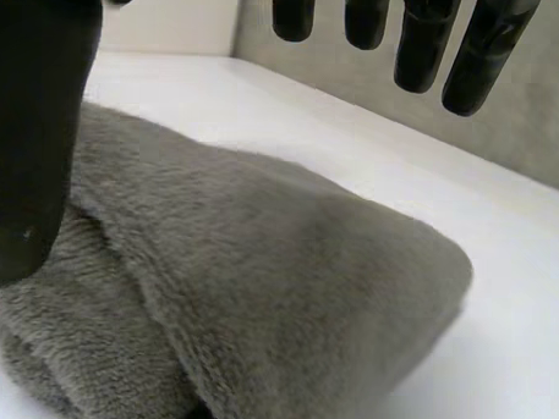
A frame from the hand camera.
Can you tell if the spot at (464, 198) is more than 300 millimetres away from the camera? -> Yep
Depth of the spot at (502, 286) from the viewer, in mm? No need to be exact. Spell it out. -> Three hundred ninety-two millimetres
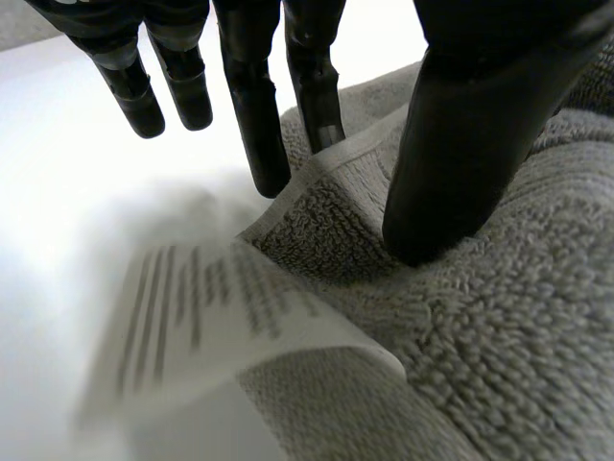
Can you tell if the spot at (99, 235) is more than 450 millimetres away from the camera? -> Nope
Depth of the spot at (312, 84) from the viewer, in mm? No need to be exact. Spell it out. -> One hundred forty-four millimetres
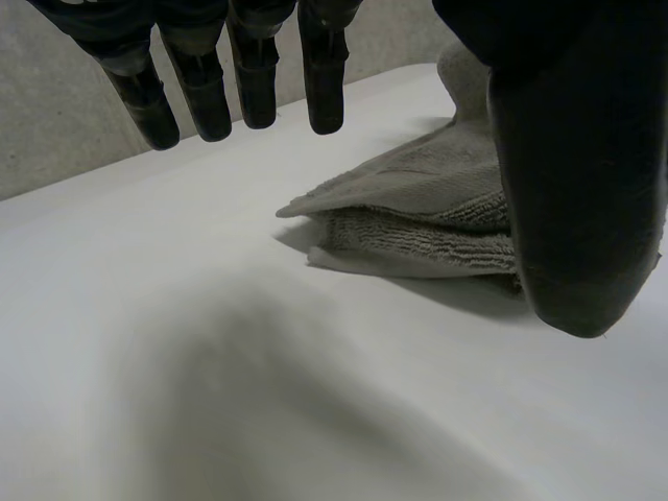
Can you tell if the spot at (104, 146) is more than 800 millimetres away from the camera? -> Nope
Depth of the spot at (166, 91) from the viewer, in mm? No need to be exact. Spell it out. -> Six hundred fifty-five millimetres
